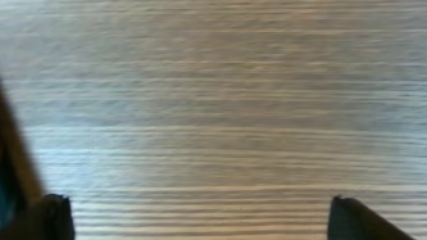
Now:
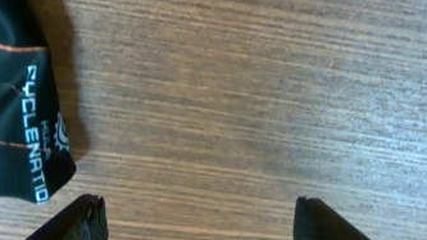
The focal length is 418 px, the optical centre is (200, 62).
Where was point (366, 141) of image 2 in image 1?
[346, 87]
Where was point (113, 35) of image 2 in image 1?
[133, 31]
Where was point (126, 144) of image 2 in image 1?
[157, 118]
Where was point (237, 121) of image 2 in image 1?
[238, 85]
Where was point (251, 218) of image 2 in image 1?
[270, 171]
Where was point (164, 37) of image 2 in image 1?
[169, 27]
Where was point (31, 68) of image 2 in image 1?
moved
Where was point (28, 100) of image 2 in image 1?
moved
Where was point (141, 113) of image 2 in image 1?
[164, 90]
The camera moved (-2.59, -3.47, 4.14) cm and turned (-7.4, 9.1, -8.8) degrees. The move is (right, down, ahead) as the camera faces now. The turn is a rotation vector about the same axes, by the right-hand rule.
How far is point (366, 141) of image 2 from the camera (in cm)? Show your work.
In image 1: (346, 87)
Lens distortion: small
With the camera's turn undone = (346, 87) rotated by (7.4, -9.1, 8.8) degrees = (274, 49)
Parallax in x = 274 − 366 = -92 px
Pixels from centre = 274 − 200 = 74 px
Depth = (focal length × move right − pixels from centre × move ahead) / parallax = (418 × (-2.59) − 74 × 4.14) / (-92) = (-1082.62 − 306.36) / (-92) = -1388.98 / (-92) = 15.1 cm
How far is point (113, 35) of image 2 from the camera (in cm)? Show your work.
In image 1: (133, 31)
Lens distortion: small
With the camera's turn undone = (133, 31) rotated by (7.4, -9.1, 8.8) degrees = (71, -42)
Parallax in y = -42 − 35 = -77 px
Pixels from centre = -42 − 62 = -104 px
Depth = (focal length × move down − pixels from centre × move ahead) / parallax = (418 × (-3.47) − (-104) × 4.14) / (-77) = (-1450.46 − (-430.56)) / (-77) = -1019.9 / (-77) = 13.2 cm
